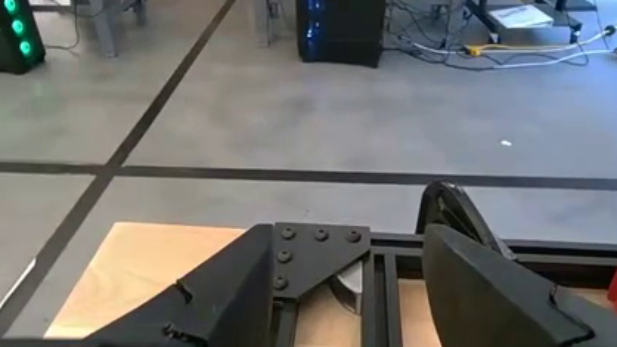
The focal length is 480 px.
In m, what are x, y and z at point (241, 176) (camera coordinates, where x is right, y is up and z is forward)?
(-0.252, -0.010, 1.788)

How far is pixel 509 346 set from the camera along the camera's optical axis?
71mm

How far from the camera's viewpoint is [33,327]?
49.27 inches

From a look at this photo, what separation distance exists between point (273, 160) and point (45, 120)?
1.109m

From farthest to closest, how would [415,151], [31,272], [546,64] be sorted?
[546,64] > [415,151] > [31,272]

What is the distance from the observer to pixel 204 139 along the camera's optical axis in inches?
79.10

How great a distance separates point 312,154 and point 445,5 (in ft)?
4.978

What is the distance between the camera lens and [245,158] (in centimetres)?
189.1

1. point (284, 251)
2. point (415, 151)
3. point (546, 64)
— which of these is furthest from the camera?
point (546, 64)

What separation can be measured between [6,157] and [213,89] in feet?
3.123

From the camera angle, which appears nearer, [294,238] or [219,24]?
[294,238]

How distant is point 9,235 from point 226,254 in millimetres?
1749

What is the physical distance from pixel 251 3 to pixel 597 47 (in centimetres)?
229.7

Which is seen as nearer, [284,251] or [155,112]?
[284,251]

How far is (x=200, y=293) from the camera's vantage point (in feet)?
0.233

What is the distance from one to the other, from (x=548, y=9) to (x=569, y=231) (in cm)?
210.2

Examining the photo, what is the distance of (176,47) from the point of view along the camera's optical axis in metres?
2.831

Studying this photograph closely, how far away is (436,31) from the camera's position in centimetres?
290.3

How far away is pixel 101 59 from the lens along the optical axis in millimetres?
2715

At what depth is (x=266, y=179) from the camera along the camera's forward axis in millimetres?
1778

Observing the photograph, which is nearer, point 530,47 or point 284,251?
point 284,251

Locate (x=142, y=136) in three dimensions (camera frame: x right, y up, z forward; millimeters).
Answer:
(-711, 158, 2035)

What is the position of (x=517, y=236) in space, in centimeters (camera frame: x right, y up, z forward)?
(66.4, -20.2, 152.2)
